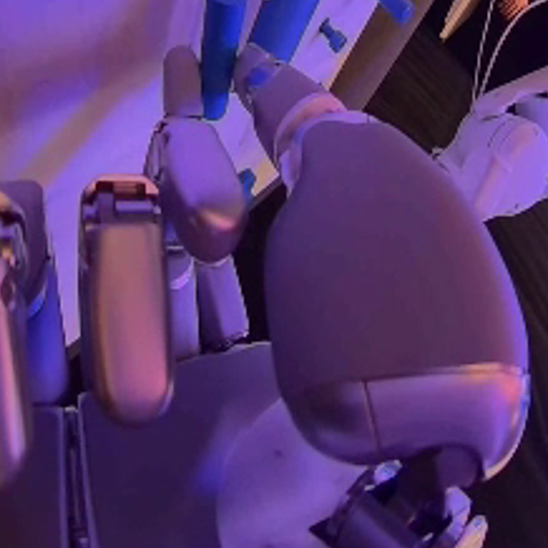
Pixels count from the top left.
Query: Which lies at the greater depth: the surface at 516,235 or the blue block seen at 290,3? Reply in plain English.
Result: Between the surface at 516,235 and the blue block seen at 290,3, the greater distance from the camera belongs to the surface at 516,235.
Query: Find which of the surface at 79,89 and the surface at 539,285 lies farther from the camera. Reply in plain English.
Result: When the surface at 79,89 and the surface at 539,285 are compared by camera distance, the farther is the surface at 539,285.
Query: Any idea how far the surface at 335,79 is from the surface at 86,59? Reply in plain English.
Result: A string stretched from the surface at 335,79 to the surface at 86,59 would measure 34.8 cm.
